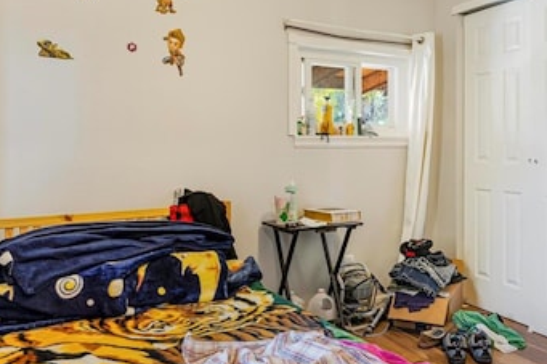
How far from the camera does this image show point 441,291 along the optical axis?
10.2 feet

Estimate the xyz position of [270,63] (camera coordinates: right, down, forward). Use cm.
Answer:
(-1, -73, 314)

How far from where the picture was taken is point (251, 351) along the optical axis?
4.47ft

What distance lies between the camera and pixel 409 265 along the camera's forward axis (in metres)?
3.20

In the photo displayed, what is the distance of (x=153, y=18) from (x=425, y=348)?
2357mm

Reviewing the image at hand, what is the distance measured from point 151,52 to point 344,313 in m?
1.90

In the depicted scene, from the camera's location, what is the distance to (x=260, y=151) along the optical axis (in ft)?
10.3

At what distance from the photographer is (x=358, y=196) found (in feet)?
11.3

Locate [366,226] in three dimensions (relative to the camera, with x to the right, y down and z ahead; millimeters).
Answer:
(656, 312, 3475)

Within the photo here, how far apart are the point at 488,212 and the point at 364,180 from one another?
2.84 feet

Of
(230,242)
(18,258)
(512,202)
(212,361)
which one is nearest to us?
(212,361)

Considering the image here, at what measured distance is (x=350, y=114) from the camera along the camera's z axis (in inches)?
138

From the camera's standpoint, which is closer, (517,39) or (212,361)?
(212,361)

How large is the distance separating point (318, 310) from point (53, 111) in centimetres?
181

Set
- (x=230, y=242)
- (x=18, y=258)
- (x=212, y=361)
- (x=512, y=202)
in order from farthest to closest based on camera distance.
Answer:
(x=512, y=202), (x=230, y=242), (x=18, y=258), (x=212, y=361)

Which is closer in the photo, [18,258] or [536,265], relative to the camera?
[18,258]

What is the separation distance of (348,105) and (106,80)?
1.56 meters

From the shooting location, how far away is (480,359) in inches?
99.9

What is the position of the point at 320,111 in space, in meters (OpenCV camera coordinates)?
(0.32, -0.48, 3.40)

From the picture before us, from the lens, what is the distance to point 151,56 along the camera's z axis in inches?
113

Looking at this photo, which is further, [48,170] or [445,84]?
[445,84]

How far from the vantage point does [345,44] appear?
11.0ft

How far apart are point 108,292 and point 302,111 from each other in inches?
67.7
